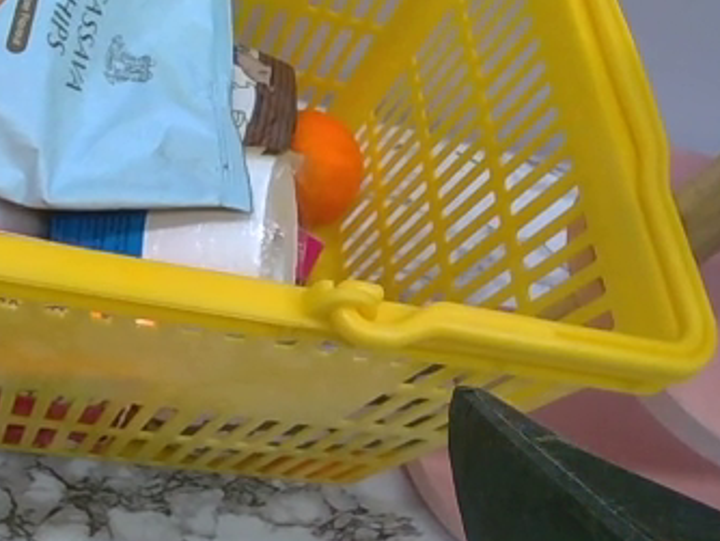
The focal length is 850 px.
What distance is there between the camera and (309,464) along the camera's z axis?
1.441ft

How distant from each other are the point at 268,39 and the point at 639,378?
0.335m

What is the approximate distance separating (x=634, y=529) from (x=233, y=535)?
393 millimetres

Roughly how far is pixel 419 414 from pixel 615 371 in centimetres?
9.9

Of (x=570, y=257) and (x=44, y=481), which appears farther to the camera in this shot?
(x=44, y=481)

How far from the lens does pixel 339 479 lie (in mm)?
470

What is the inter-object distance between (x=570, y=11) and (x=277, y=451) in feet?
0.826

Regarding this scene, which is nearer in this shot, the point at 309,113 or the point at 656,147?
the point at 656,147

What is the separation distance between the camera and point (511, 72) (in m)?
0.454

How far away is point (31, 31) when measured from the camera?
36.8cm

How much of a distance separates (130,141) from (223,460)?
0.169 meters

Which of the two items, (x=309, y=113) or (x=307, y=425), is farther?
(x=309, y=113)

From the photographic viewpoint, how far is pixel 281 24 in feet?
1.743

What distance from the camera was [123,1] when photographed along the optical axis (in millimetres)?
422

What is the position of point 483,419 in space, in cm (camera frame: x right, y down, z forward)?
(1.9, 2.3, 13.4)

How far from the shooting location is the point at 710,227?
1.152ft

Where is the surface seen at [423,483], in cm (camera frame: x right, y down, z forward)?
(3.6, 12.4, 49.7)

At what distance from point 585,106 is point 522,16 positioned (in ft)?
0.273

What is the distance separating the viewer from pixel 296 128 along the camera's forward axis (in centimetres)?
52.5

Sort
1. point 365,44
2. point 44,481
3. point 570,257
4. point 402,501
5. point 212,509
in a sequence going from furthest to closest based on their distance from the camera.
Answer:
point 365,44
point 402,501
point 212,509
point 44,481
point 570,257

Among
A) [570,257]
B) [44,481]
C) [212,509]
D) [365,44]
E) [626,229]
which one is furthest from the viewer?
[365,44]

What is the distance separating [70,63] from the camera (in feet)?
1.257

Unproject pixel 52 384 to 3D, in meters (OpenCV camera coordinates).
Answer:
(-0.122, 0.045, 0.323)
